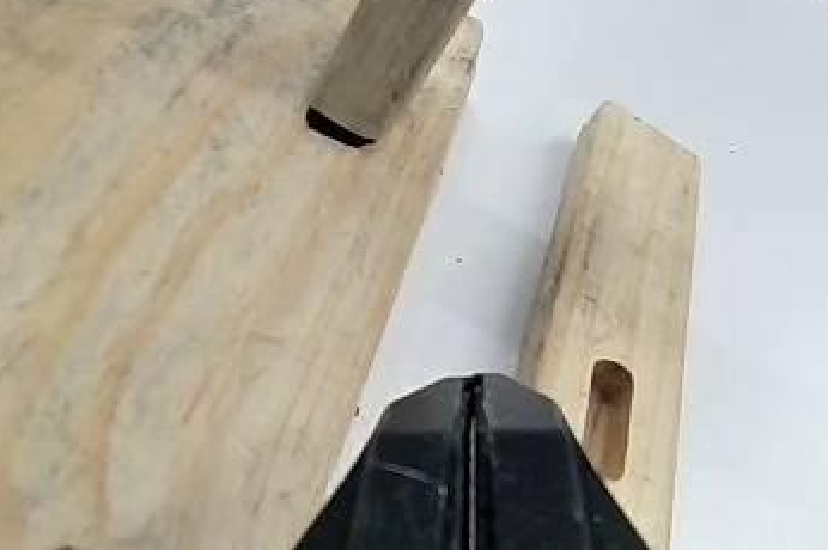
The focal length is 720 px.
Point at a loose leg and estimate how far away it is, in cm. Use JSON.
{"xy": [618, 273], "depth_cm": 17.7}
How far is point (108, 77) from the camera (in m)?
0.147
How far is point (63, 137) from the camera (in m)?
0.135
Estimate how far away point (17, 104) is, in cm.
13.5
